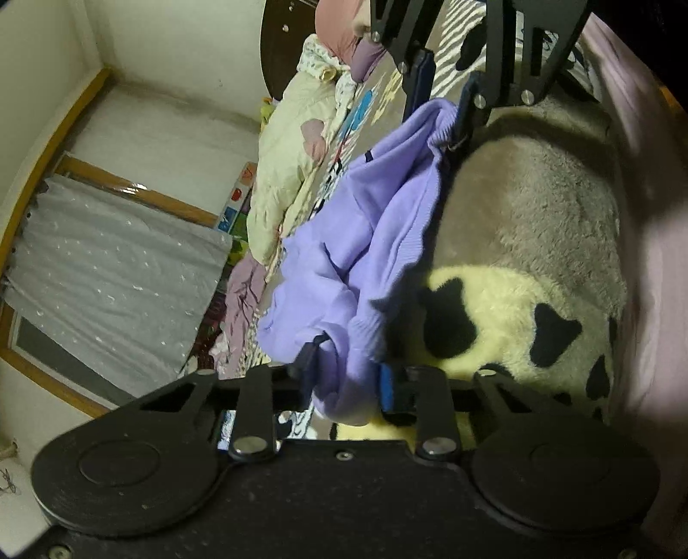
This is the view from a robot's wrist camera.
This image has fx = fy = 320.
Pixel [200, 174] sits 191.2 centimetres from the camera.
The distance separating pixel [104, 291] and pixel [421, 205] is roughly 203.8 centimetres.
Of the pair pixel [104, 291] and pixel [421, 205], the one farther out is pixel [104, 291].
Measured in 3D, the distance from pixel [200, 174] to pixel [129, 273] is 79.8 centimetres.
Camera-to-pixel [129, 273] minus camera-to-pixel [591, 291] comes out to 148.0 centimetres.
